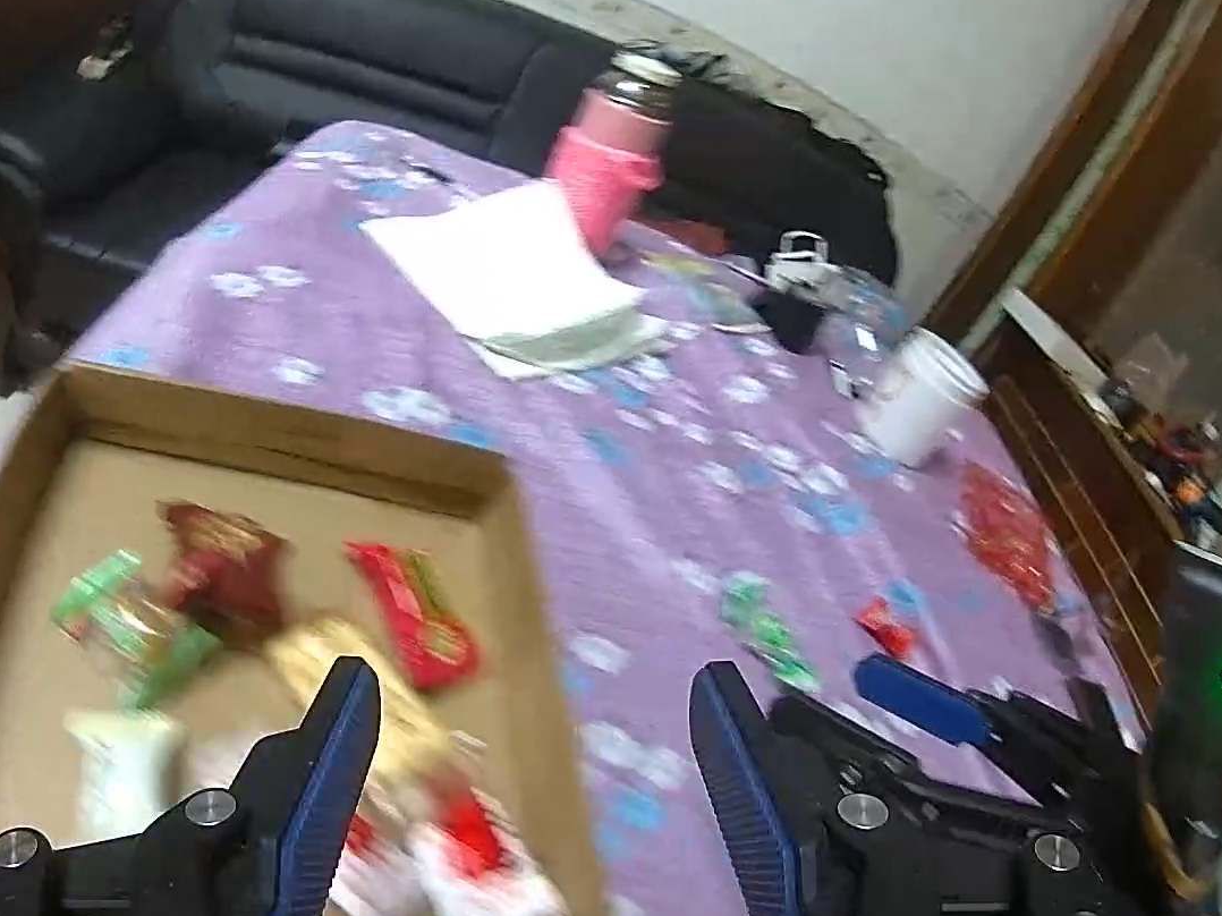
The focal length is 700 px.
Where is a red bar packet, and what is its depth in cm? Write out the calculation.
Location: (423, 613)
Edge pixels: (384, 544), (454, 686)
Span in pixels = sqrt((454 - 384)^2 + (686 - 544)^2) = 158 px
Real span: about 6.2 cm
Depth = focal length * real span / span in pixels = 700 * 6.2 / 158 = 27.5 cm
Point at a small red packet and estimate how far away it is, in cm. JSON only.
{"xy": [889, 624], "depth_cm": 40.2}
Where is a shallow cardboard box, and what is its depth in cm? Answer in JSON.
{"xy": [269, 438], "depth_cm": 27.4}
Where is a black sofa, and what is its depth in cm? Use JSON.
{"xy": [334, 64], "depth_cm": 121.1}
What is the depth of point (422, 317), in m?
0.422
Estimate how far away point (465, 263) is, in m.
0.480
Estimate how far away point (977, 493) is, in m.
0.600
